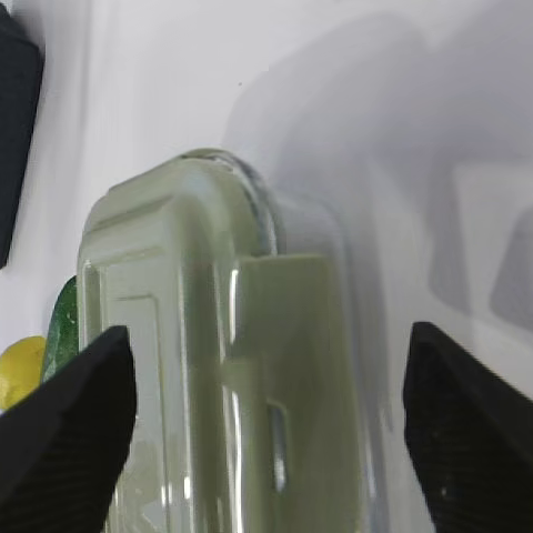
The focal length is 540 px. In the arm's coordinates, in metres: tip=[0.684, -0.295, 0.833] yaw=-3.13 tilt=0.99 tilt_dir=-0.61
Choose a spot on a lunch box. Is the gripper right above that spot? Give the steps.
Lunch box: at (214, 368)
Going straight down, the gripper lands at: (414, 343)
Error right in the image: about -0.025 m
Error up in the image: about -0.004 m
Image right, in the arm's axes = (cos(yaw), sin(yaw)) = (cos(-3.13), sin(-3.13)) = (-1.000, -0.012)
Image up, in the arm's axes = (-sin(yaw), cos(yaw)) = (0.012, -1.000)
Move = error right * image right + error up * image up = -0.025 * (-1.000, -0.012) + (-0.004) * (0.012, -1.000) = (0.025, 0.004) m
New position = tip + move = (0.684, -0.295) + (0.025, 0.004) = (0.709, -0.291) m
Distance to move = sqrt(0.025^2 + 0.004^2) = 0.025 m
Lined up (within 0.02 m)? 0.025 >= 0.02, so no
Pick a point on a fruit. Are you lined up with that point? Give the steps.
Fruit: at (17, 372)
Going straight down, the gripper lands at: (414, 343)
Error right in the image: about -0.304 m
Error up in the image: about -0.037 m
Image right, in the arm's axes = (cos(yaw), sin(yaw)) = (cos(-3.13), sin(-3.13)) = (-1.000, -0.012)
Image up, in the arm's axes = (-sin(yaw), cos(yaw)) = (0.012, -1.000)
Move = error right * image right + error up * image up = -0.304 * (-1.000, -0.012) + (-0.037) * (0.012, -1.000) = (0.304, 0.041) m
New position = tip + move = (0.684, -0.295) + (0.304, 0.041) = (0.988, -0.254) m
Distance to move = sqrt(0.304^2 + 0.041^2) = 0.307 m
Lined up (within 0.02 m)? 0.307 >= 0.02, so no
